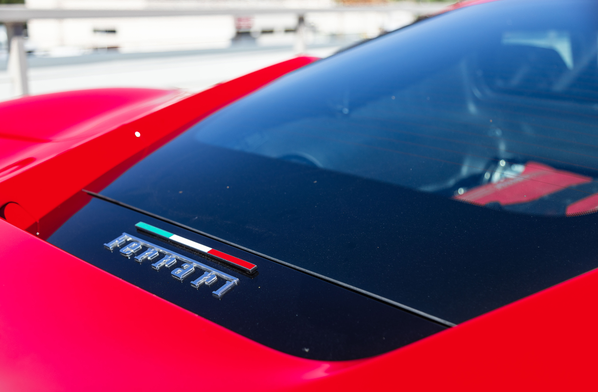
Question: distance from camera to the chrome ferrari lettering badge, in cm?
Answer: 73.3 cm

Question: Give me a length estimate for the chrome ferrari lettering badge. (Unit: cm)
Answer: 13.6 cm

